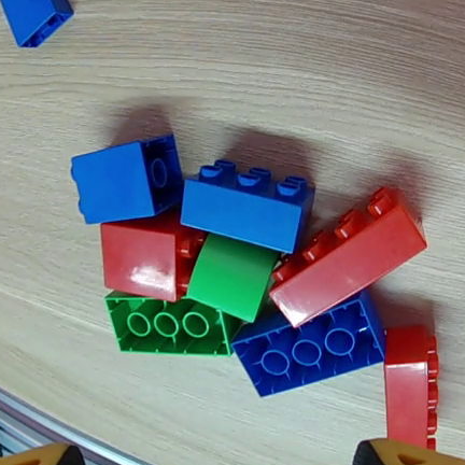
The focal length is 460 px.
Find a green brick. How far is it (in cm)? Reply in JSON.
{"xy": [229, 282], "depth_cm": 18.7}
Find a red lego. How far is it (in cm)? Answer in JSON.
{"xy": [369, 243], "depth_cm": 15.7}
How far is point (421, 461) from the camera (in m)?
0.074
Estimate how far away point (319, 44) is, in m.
0.171
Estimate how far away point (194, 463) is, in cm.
27.1
